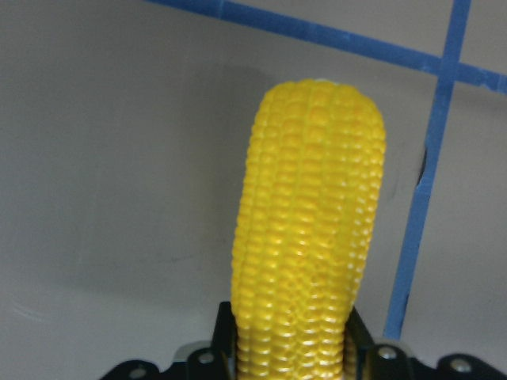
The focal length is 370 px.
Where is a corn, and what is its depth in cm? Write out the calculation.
Position in the image: (315, 156)
Edges: (238, 223), (369, 243)
Span in pixels = √((369 − 238)² + (243 − 223)²) = 133 px
Physical span ≈ 4.8 cm
Distance = focal length × physical span / span in pixels = 370 × 4.8 / 133 = 13.4 cm
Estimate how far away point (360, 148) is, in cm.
12.6
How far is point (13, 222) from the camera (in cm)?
16.8
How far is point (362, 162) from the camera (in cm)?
12.7
